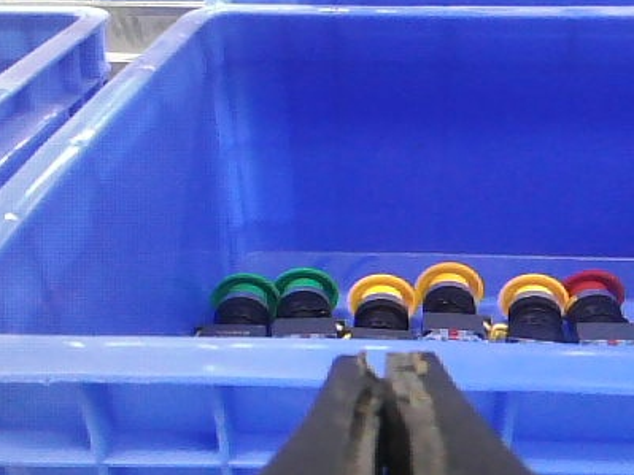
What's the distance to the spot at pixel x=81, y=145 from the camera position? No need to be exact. 0.28 m
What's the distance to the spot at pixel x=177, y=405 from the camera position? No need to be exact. 0.18 m
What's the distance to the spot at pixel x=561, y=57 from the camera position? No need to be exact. 0.43 m
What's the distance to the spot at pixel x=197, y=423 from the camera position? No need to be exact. 0.18 m
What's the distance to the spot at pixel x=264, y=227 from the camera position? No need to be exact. 0.51 m
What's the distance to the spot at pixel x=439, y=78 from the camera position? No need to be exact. 0.45 m
